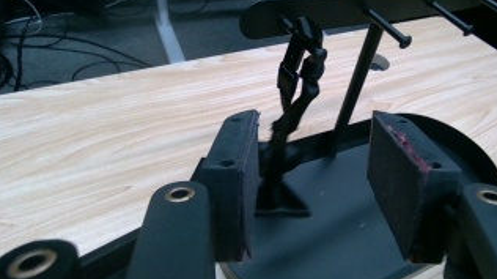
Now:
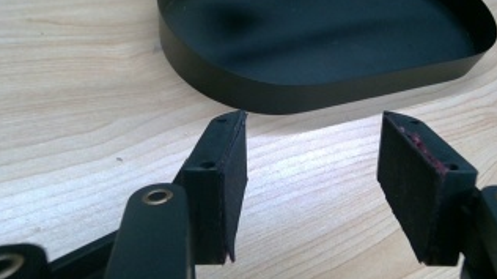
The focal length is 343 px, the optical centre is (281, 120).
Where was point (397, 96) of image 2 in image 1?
[422, 277]
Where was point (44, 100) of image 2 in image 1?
out of view
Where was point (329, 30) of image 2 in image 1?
[355, 210]
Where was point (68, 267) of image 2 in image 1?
on the gripper
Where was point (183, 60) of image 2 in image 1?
out of view
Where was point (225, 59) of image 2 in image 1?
[270, 264]
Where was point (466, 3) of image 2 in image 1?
[475, 157]
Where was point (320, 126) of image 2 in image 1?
out of view
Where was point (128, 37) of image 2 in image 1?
hidden
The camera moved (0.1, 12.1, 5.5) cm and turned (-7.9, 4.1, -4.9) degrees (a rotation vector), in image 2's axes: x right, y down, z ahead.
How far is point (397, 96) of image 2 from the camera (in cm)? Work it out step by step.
In image 1: (422, 277)
Lens distortion: small
Corrected for the turn = (422, 277) rotated by (7.9, -4.1, 4.9) degrees = (377, 229)
Parallax in y = 229 − 96 = 133 px
Pixels from centre = 229 − 120 = 109 px
Depth = (focal length × move down − pixels from centre × move ahead) / parallax = (343 × 12.1 − 109 × 5.5) / 133 = (4150.3 − 599.5) / 133 = 3550.8 / 133 = 26.7 cm
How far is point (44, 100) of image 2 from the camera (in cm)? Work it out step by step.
In image 1: out of view, so can't triangulate
Depth by eye ≈ 19.0 cm
